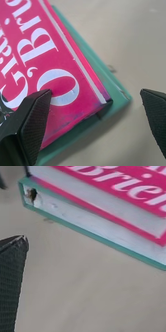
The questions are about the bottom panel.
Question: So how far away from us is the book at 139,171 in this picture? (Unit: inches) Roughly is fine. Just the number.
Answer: 11

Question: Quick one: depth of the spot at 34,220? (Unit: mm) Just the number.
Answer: 319

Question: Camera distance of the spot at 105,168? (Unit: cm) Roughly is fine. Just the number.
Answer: 28

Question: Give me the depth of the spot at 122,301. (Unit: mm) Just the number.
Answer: 254

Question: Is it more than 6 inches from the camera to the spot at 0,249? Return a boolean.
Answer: False

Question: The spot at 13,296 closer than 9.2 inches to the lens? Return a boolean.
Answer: True

